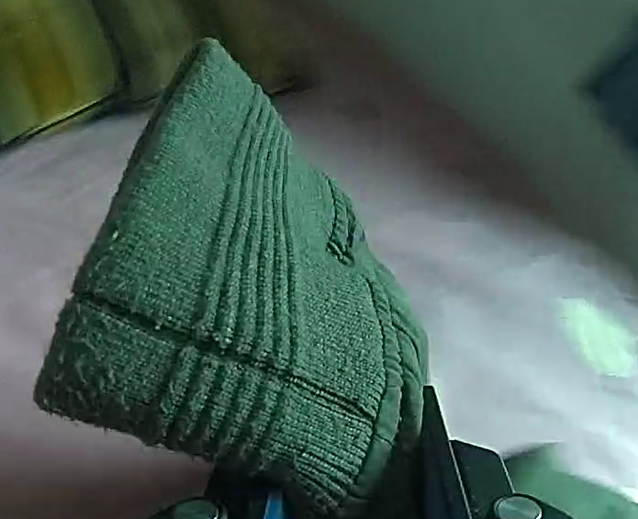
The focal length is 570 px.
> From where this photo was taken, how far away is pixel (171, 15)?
17.3 in.
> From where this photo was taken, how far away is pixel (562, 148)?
31.2 in.
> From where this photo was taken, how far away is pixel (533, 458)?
12.4 in.
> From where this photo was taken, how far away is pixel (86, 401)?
2.9 in.
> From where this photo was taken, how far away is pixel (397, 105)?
26.8 in.
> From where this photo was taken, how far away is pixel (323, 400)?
3.6 in.
